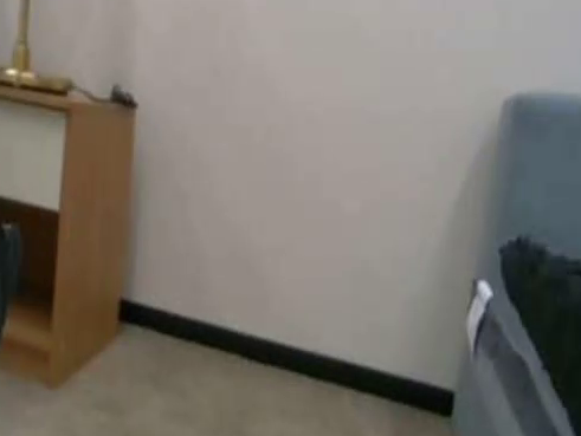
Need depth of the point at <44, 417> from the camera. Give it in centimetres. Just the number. 101.9
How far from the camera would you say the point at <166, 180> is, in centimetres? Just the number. 146.4
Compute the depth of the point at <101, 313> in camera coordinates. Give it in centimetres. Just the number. 130.4
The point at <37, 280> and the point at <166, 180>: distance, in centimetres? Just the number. 38.2
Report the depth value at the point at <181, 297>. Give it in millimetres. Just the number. 1477
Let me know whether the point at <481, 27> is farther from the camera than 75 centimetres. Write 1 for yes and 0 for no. 1
